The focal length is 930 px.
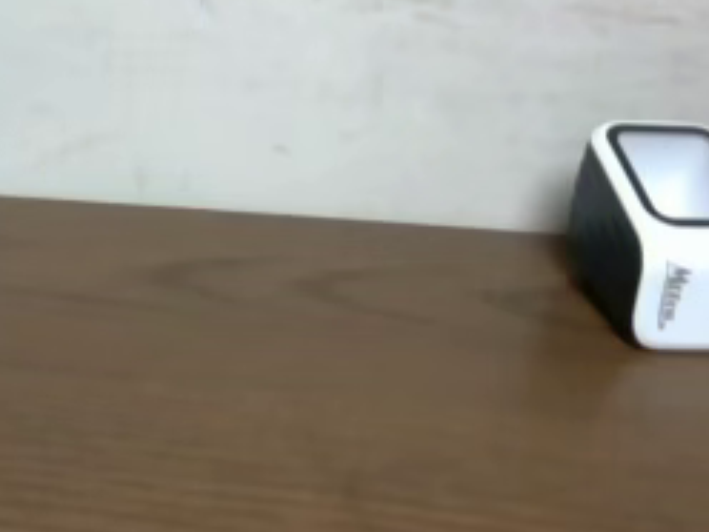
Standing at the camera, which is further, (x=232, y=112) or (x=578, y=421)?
(x=232, y=112)

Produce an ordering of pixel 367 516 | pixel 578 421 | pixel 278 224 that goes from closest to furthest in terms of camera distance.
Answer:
1. pixel 367 516
2. pixel 578 421
3. pixel 278 224

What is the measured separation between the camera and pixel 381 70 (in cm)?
59.0

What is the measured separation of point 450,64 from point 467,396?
0.749 ft

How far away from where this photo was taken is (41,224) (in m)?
0.572

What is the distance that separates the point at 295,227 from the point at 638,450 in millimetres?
264

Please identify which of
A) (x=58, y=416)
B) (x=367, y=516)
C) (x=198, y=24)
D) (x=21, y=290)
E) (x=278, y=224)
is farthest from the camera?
(x=278, y=224)

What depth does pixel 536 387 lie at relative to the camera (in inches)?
18.69

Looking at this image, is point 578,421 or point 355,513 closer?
point 355,513

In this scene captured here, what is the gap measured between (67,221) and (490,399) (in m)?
0.292

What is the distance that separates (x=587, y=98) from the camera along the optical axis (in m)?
0.614

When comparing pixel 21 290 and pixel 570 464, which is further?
pixel 21 290

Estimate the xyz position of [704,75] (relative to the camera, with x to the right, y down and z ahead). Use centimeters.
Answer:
(20.7, -11.3, 61.5)

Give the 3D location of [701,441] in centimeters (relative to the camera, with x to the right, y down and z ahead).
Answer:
(15.7, 8.2, 45.0)

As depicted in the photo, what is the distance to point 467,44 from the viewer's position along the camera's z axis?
58.9 cm

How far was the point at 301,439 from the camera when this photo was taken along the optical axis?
1.338ft

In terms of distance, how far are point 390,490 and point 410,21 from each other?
0.306 metres

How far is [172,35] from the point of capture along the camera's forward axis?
56.7cm

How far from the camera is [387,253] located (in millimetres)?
592

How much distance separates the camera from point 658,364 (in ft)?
1.679

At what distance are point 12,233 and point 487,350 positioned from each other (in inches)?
11.46

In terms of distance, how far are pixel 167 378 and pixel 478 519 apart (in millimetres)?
158

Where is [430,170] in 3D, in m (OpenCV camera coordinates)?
(0.046, -0.060, 0.624)
